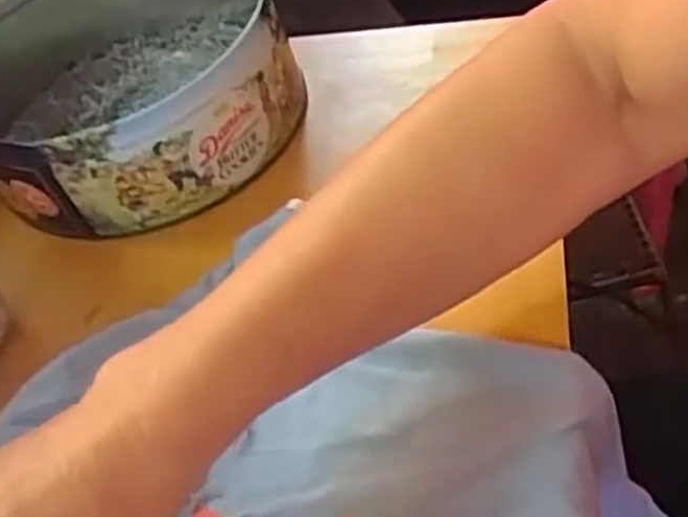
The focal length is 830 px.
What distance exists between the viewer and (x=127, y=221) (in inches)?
17.84

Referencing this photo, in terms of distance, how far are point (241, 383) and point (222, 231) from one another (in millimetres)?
175

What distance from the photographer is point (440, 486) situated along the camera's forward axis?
0.325 metres

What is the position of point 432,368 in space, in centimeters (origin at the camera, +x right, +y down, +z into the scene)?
(3.8, 4.6, 35.9)

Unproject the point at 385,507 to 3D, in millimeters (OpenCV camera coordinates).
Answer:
(16, 93, 324)

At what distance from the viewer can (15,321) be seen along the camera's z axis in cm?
44.0

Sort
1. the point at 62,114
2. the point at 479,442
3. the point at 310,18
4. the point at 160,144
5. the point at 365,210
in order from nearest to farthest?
1. the point at 365,210
2. the point at 479,442
3. the point at 160,144
4. the point at 62,114
5. the point at 310,18

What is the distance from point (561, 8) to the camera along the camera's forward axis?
309 mm

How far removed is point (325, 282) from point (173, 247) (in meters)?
0.177

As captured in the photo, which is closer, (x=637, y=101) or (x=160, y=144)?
(x=637, y=101)

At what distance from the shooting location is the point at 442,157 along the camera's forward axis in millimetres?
298

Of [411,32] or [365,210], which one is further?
[411,32]

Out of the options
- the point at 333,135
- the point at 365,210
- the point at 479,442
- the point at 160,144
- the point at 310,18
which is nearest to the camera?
the point at 365,210

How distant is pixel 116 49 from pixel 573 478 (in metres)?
0.418

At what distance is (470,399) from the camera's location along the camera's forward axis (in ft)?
1.126

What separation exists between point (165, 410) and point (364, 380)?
0.372 feet

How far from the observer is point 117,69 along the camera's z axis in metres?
0.553

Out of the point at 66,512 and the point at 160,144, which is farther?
the point at 160,144

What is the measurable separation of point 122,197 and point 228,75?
83mm

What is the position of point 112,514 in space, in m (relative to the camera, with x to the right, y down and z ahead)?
(-0.068, 0.075, 0.261)

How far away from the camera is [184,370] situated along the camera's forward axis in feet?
0.887

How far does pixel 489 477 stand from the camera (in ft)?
1.057

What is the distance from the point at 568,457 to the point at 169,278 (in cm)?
21.7
